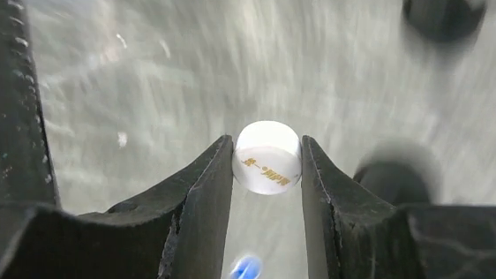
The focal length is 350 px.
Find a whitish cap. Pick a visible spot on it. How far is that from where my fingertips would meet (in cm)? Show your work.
Where the fingertips would meet: at (266, 144), depth ≈ 14.9 cm
Whitish cap: at (266, 156), depth ≈ 13.6 cm
Ahead = object depth - fingertip depth = 13.6 - 14.9 = -1.3 cm
Right of the fingertips ≈ 0.1 cm
Down from the fingertips ≈ 0.3 cm
Total distance = √(ahead² + right² + down²) = √((-1.3)² + 0.1² + 0.3²) = 1.3 cm
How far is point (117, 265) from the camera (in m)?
0.053
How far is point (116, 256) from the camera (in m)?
0.050
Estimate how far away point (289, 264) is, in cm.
40.3
